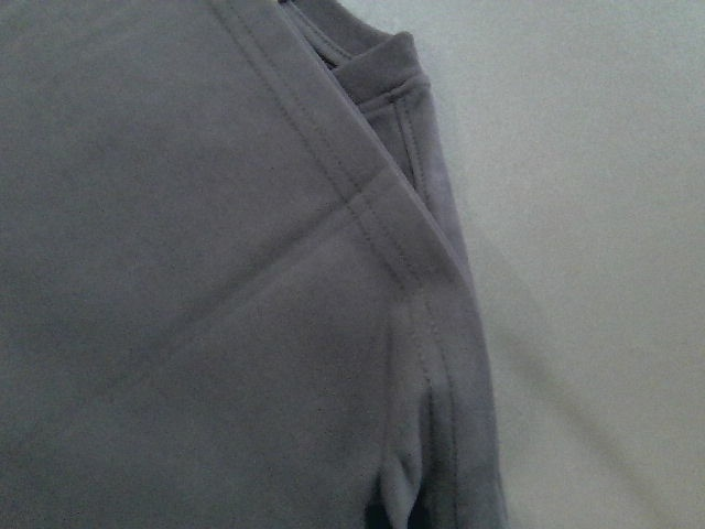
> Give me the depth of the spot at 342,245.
~0.175 m
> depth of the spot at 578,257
~0.172 m
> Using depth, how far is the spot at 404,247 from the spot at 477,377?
~0.048 m
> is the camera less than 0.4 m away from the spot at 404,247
Yes
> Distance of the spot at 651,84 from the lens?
~0.188 m
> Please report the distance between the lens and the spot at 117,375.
~0.166 m
